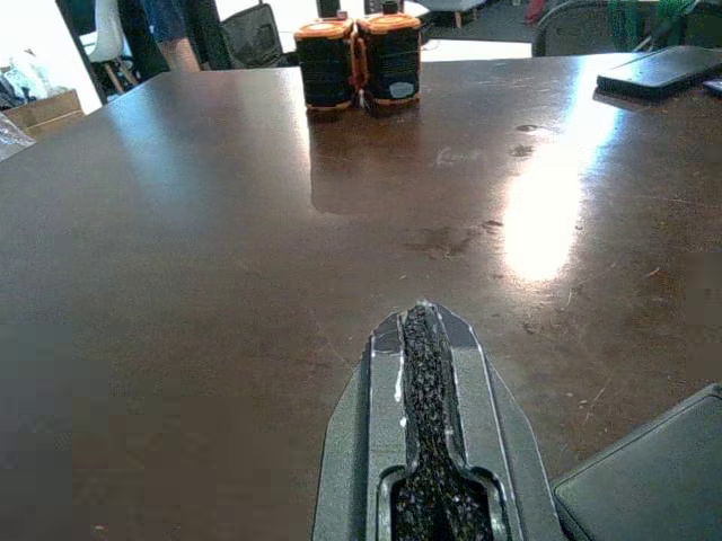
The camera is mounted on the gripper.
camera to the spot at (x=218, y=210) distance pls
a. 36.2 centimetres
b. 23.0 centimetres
a. 36.2 centimetres

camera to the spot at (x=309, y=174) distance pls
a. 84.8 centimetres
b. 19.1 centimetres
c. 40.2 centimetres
c. 40.2 centimetres

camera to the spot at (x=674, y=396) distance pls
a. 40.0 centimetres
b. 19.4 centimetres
b. 19.4 centimetres

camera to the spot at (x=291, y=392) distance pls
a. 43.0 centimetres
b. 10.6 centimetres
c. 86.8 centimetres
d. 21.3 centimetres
d. 21.3 centimetres

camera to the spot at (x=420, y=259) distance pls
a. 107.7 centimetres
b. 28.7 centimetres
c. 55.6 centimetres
b. 28.7 centimetres

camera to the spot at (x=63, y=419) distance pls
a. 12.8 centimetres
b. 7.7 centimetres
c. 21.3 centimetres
c. 21.3 centimetres

